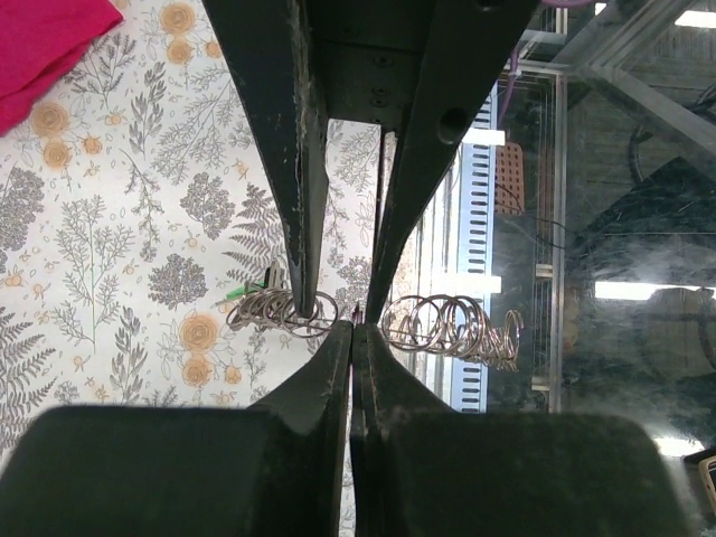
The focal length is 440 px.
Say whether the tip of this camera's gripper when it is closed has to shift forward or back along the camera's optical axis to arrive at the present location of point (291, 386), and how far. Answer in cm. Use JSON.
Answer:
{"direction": "back", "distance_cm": 6.2}

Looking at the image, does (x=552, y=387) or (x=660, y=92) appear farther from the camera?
(x=660, y=92)

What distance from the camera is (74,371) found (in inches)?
17.72

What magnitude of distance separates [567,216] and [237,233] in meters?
0.376

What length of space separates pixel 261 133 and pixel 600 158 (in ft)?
1.685

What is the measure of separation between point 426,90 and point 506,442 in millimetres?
90

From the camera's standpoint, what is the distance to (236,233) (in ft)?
1.557

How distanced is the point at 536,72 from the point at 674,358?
372 millimetres

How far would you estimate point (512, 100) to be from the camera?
0.513 m

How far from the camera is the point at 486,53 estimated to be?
0.304 feet

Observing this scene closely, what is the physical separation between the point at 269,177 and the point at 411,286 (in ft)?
1.203

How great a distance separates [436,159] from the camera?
0.382 feet

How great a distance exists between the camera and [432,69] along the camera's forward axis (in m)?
0.098

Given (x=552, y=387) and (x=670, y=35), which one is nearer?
(x=552, y=387)

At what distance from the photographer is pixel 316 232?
152 mm

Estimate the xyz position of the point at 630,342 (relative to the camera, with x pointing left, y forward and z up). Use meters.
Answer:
(-0.308, 0.492, -0.078)

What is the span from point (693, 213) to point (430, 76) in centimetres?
56.3

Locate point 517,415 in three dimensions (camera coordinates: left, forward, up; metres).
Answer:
(-0.012, 0.033, -0.011)

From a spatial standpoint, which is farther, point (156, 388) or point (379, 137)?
point (379, 137)

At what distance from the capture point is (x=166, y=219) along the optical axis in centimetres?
47.1

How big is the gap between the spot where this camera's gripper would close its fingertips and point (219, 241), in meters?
0.361

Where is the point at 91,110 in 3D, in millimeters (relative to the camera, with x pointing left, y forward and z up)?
(299, 477, 182)

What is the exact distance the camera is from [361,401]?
0.265ft

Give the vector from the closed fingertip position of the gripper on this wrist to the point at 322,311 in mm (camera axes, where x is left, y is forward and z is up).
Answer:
(36, 310, -20)

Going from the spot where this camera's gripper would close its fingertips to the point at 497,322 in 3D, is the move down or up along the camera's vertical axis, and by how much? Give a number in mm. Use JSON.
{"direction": "down", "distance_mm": 35}
